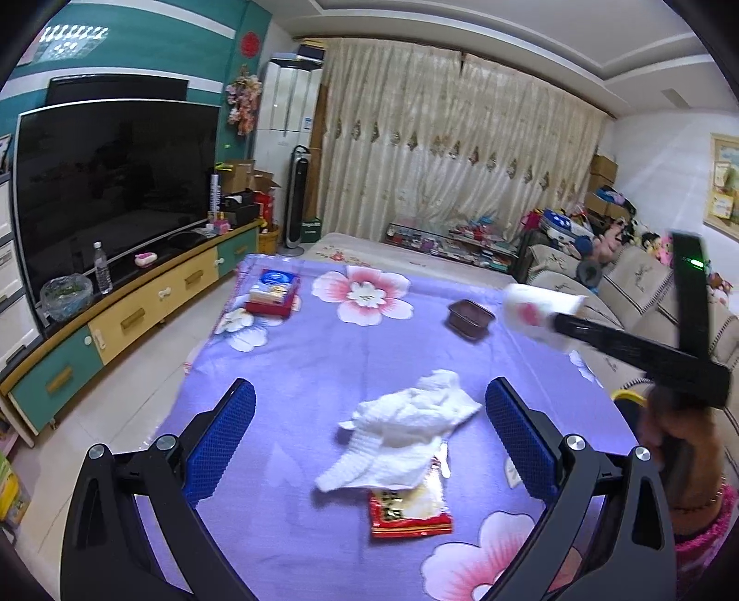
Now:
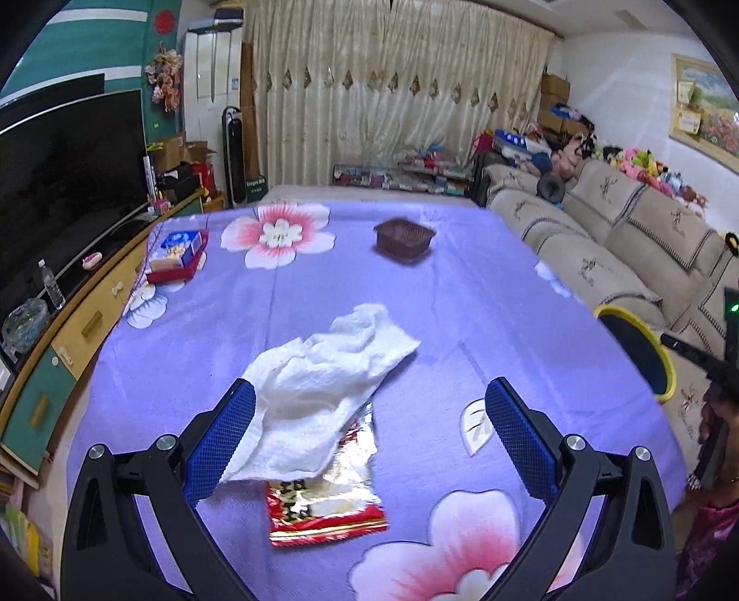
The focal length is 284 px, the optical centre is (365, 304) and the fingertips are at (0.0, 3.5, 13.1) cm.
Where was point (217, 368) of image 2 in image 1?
[323, 401]
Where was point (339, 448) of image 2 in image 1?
[428, 470]
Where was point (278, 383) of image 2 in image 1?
[398, 419]
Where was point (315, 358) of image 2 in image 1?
[419, 405]
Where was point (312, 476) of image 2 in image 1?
[409, 488]
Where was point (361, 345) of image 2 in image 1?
[440, 401]
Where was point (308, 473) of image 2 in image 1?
[405, 486]
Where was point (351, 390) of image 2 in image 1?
[440, 432]
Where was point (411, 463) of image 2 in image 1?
[470, 488]
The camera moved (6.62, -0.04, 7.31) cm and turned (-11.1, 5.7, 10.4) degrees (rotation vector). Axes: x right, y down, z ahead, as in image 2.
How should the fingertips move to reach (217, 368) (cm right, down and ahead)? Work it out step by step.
Match in image 1: (323, 401)
Lens distortion: too large to triangulate
Depth ≈ 20.7 cm
Right of the camera ≈ -12.2 cm
Down from the camera ≈ 5.3 cm
Offset = (right, down, depth) − fingertips = (-12.2, 5.3, 20.7) − (0.0, 3.5, 13.1) = (-12.2, 1.8, 7.6) cm
Would the fingertips close on that exact spot? no
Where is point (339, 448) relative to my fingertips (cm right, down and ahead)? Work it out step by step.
Match in image 1: (428, 470)
Lens distortion: too large to triangulate
Depth ≈ 16.2 cm
Right of the camera ≈ -1.7 cm
Down from the camera ≈ 9.0 cm
Offset = (right, down, depth) − fingertips = (-1.7, 9.0, 16.2) − (0.0, 3.5, 13.1) = (-1.7, 5.5, 3.1) cm
Would the fingertips close on that exact spot? no
